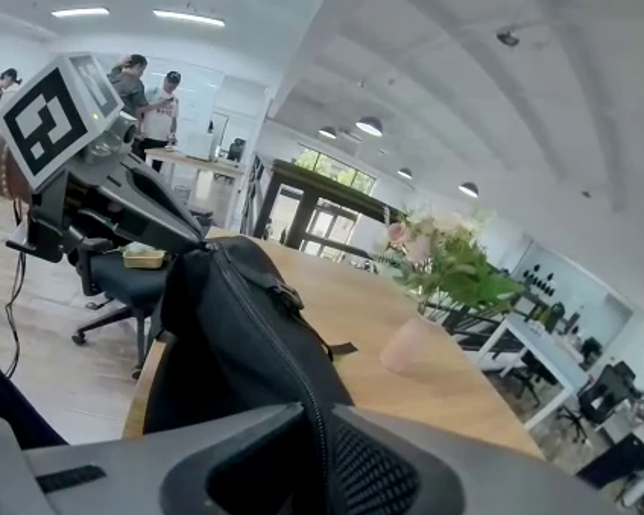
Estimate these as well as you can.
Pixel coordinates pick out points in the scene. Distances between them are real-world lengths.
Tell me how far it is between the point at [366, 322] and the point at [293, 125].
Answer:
Measured in 3D, the distance from the point at [366, 322] to the point at [293, 125] is 5509 mm.
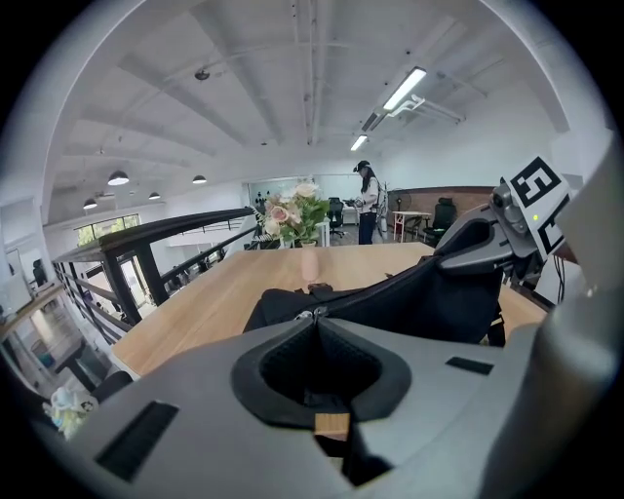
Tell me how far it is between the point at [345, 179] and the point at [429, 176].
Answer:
Measured in 3D, the distance from the point at [345, 179] to the point at [429, 176] is 2842 mm.
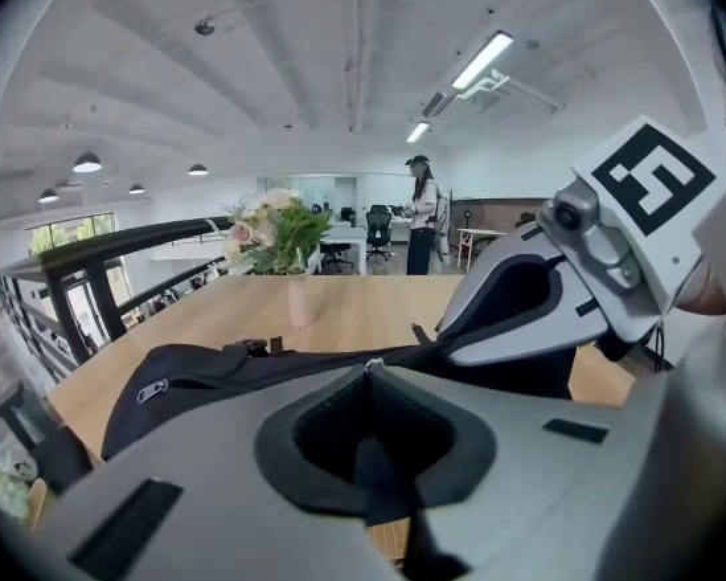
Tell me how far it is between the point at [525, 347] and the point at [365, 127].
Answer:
Measured in 3D, the distance from the point at [525, 347] to the point at [365, 127] is 5981 mm.
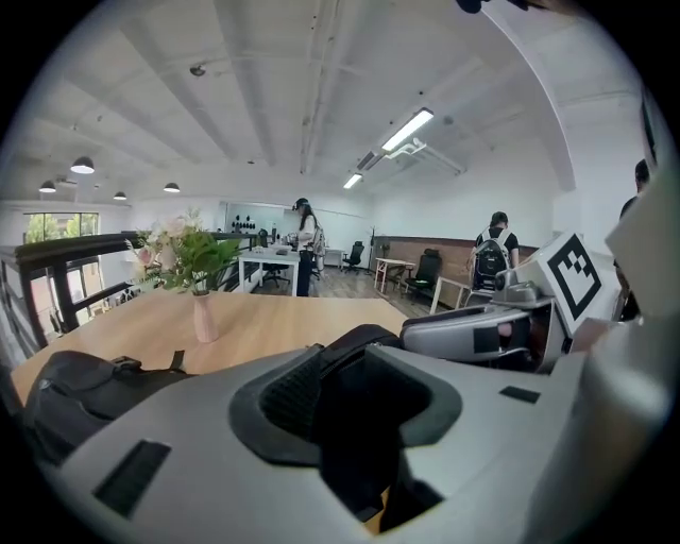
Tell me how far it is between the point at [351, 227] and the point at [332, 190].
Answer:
Measured in 3D, the distance from the point at [351, 227] to the point at [332, 190] is 1462 mm.
